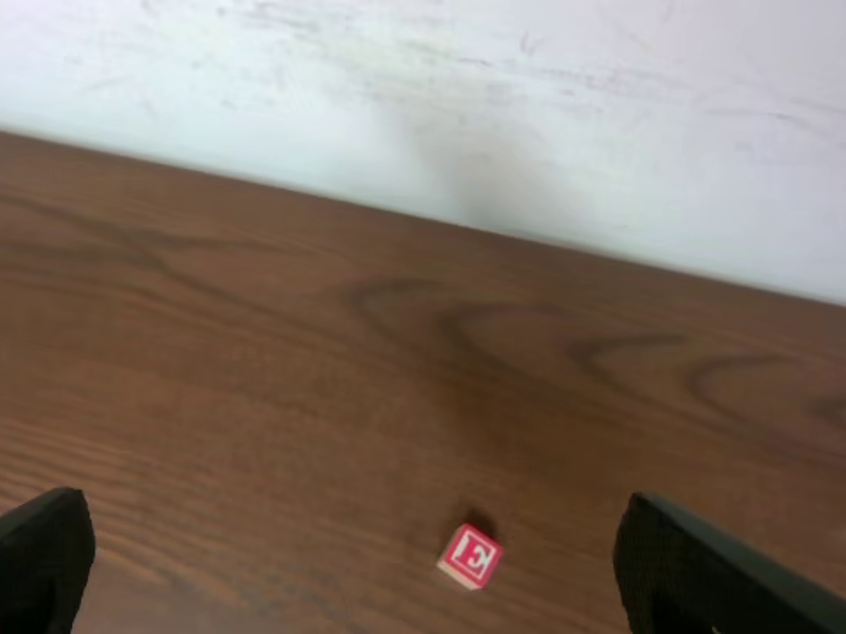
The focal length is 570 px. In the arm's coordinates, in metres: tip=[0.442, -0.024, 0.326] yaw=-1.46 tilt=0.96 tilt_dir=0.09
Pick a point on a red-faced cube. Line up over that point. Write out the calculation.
Red-faced cube: at (473, 553)
Spot straight below the gripper: (329, 604)
Error right in the picture ≈ 0.094 m
Error up in the picture ≈ 0.030 m
Picture right, in the arm's axes = (cos(yaw), sin(yaw)) = (cos(-1.46), sin(-1.46)) = (0.111, -0.994)
Picture up, in the arm's axes = (-sin(yaw), cos(yaw)) = (0.994, 0.111)
Move = error right × picture right + error up × picture up = 0.094 × (0.111, -0.994) + 0.030 × (0.994, 0.111) = (0.040, -0.090) m
New position = tip + move = (0.442, -0.024) + (0.040, -0.090) = (0.482, -0.114) m
Length of the move = √(0.040² + (-0.090)²) = 0.098 m
Lined up already (within 0.02 m)? 0.098 ≥ 0.02, so no
